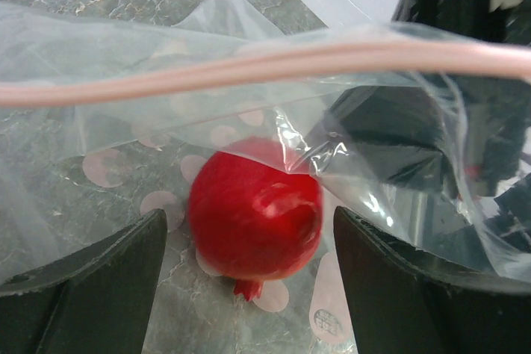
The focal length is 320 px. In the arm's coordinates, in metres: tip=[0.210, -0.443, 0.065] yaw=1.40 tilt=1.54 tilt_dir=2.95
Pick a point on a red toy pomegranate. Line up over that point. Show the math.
Red toy pomegranate: at (255, 216)
Spot straight below the gripper: (249, 216)
Offset right in the picture ≈ 0.000 m
Offset up in the picture ≈ -0.003 m
Picture right, in the arm's axes = (cos(yaw), sin(yaw)) = (cos(1.40), sin(1.40)) = (0.170, 0.985)
Picture up, in the arm's axes = (-sin(yaw), cos(yaw)) = (-0.985, 0.170)
Move = offset right × picture right + offset up × picture up = 0.000 × (0.170, 0.985) + (-0.003) × (-0.985, 0.170) = (0.003, -0.001) m
Target = tip + move = (0.210, -0.443) + (0.003, -0.001) = (0.213, -0.444) m
Length of the move = √(0.003² + (-0.001)²) = 0.003 m
Lined up already (within 0.02 m)? 0.003 < 0.02, so yes
